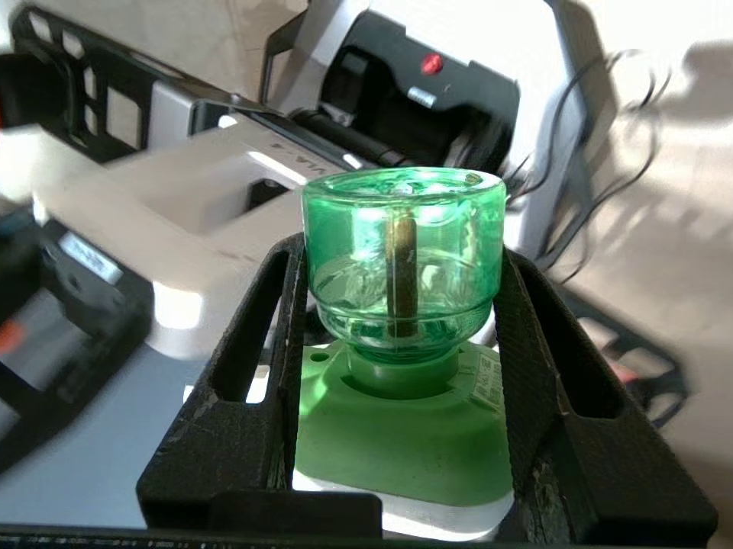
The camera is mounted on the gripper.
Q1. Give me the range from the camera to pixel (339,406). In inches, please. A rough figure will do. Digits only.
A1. 4

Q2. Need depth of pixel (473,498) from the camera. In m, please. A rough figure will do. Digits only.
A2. 0.10

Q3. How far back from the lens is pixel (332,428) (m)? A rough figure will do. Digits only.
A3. 0.11

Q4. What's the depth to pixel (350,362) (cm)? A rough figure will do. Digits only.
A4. 11

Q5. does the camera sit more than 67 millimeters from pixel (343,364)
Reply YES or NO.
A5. YES

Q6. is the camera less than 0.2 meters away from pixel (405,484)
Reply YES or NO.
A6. YES

